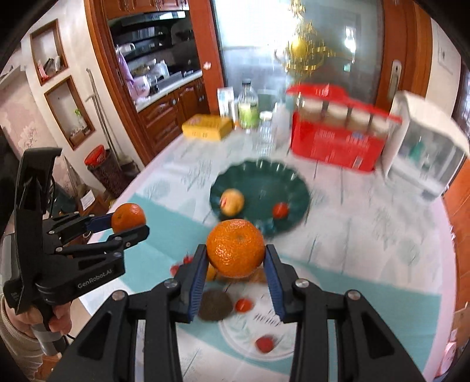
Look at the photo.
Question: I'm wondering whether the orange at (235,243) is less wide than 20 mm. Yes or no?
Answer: no

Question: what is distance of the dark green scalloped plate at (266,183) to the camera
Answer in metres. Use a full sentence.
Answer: Measured from the camera, the dark green scalloped plate at (266,183) is 0.466 m away.

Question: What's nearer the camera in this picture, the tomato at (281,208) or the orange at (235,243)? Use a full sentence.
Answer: Looking at the tomato at (281,208) and the orange at (235,243), what sits nearer the lens is the orange.

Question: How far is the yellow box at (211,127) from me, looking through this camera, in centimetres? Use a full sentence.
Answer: The yellow box at (211,127) is at a depth of 61.2 cm.

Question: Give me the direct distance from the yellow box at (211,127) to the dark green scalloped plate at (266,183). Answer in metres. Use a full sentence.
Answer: The estimated distance from the dark green scalloped plate at (266,183) to the yellow box at (211,127) is 0.316 m.

